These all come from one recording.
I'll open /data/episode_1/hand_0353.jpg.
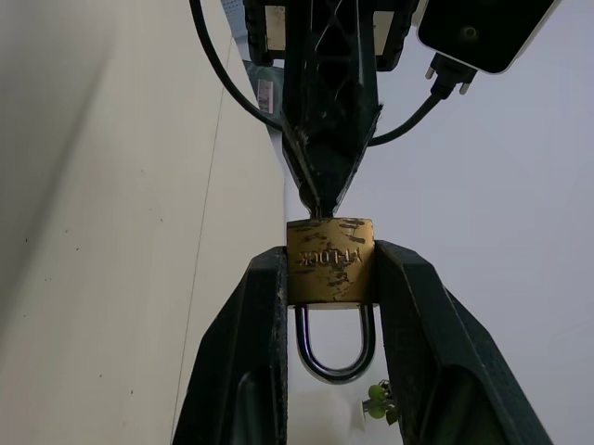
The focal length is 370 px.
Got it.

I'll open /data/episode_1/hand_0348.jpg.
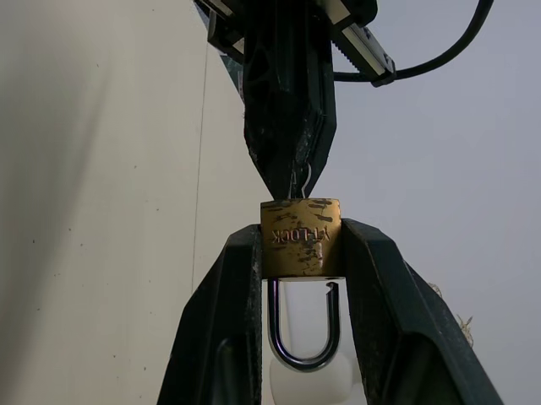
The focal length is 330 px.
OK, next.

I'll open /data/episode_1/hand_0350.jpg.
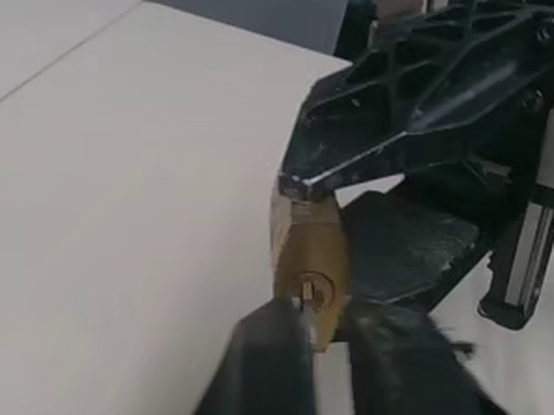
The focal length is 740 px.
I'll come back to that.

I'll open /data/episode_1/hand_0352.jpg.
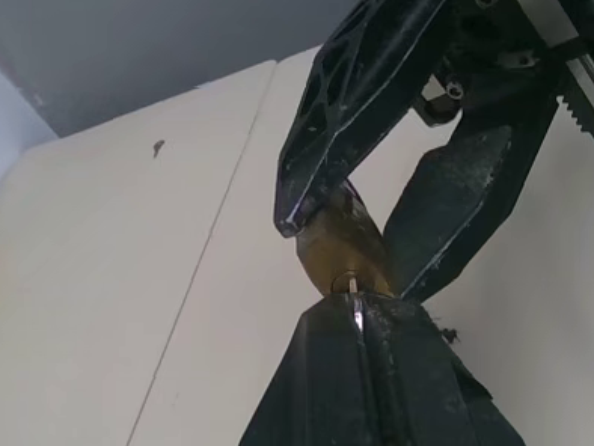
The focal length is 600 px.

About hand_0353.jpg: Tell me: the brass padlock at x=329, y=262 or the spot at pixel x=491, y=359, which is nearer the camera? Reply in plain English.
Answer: The spot at pixel x=491, y=359 is closer.
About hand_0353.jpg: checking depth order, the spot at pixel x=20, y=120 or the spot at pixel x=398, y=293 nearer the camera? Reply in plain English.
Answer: It looks like the spot at pixel x=398, y=293 is nearer.
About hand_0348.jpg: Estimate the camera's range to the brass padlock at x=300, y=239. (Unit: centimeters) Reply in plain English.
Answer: 9.1 cm or so.
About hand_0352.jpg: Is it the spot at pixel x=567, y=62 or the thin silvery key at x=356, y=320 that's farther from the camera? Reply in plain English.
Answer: I'd go with the spot at pixel x=567, y=62.
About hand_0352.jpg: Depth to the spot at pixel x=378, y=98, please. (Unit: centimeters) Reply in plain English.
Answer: Looks like 11.9 cm.
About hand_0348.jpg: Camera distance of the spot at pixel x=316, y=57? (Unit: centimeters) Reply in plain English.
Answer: Roughly 11.5 cm from the viewpoint.
